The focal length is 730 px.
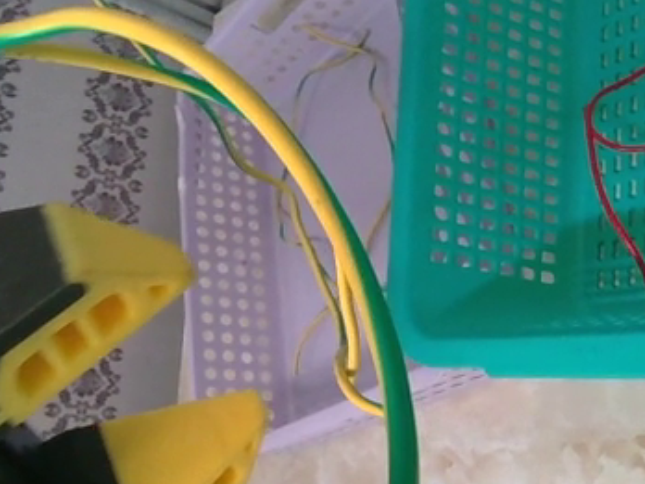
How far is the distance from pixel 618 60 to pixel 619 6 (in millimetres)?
31

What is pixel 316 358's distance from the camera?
0.547 meters

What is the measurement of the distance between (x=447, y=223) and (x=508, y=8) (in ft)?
0.415

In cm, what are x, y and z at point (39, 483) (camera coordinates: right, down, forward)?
(-9.5, 8.1, 24.6)

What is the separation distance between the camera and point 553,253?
37.5 cm

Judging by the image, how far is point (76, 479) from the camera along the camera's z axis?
10.03 inches

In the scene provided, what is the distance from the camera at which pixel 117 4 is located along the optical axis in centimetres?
81.4

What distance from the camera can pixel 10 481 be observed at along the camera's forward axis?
22.2cm

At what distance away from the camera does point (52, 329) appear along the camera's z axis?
17.9 centimetres

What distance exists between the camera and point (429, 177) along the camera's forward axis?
0.349m

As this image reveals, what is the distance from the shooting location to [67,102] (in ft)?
2.543

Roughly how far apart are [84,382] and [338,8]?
0.434 m

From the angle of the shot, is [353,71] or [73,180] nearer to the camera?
[353,71]

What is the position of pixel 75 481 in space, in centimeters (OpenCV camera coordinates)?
(-8.6, 8.4, 25.5)

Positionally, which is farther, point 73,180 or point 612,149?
point 73,180

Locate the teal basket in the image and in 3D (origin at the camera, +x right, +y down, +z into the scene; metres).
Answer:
[503,127], at (0.093, -0.059, 0.375)

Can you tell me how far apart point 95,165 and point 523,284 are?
1.787ft

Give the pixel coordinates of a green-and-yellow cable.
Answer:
(354, 266)

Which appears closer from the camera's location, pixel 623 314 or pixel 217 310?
pixel 623 314
